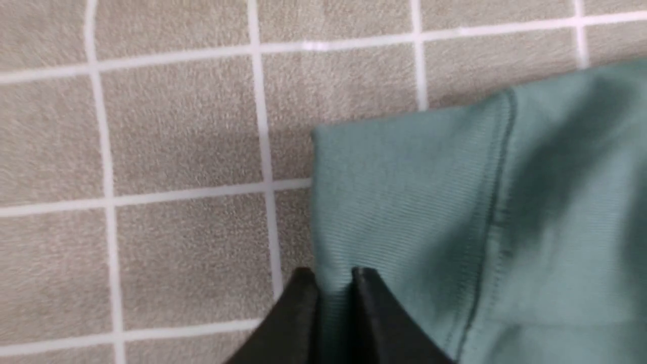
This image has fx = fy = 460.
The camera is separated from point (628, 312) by 13 centimetres.
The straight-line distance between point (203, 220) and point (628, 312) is 13 centimetres.
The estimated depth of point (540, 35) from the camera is 14 centimetres.
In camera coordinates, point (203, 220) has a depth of 13 centimetres.
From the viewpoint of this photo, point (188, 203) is 13 centimetres away.
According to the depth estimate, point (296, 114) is 14 centimetres from the camera.
